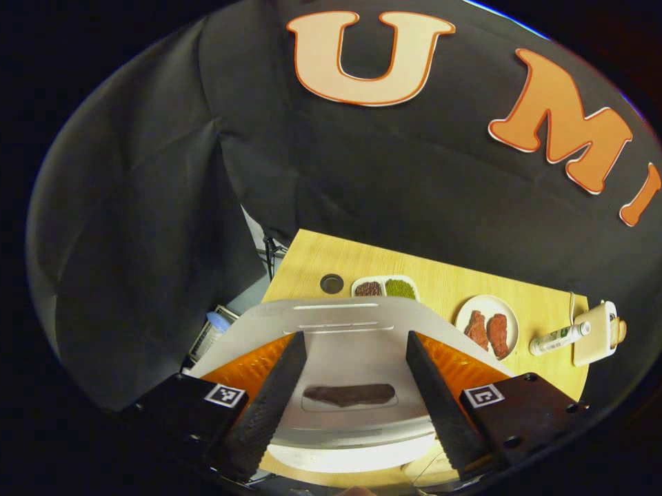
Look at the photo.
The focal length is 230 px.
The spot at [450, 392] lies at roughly 7 cm from the camera.
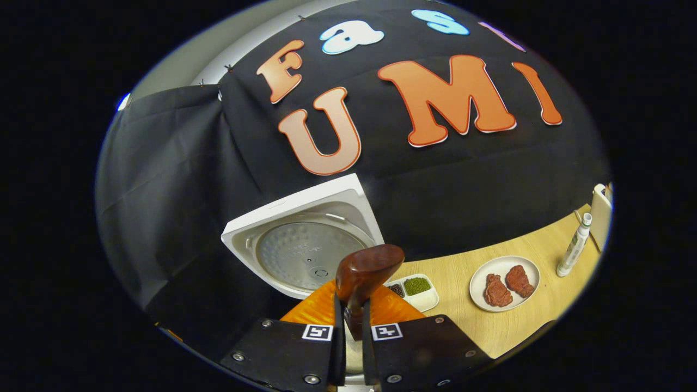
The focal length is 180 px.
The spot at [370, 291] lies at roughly 9 cm from the camera.
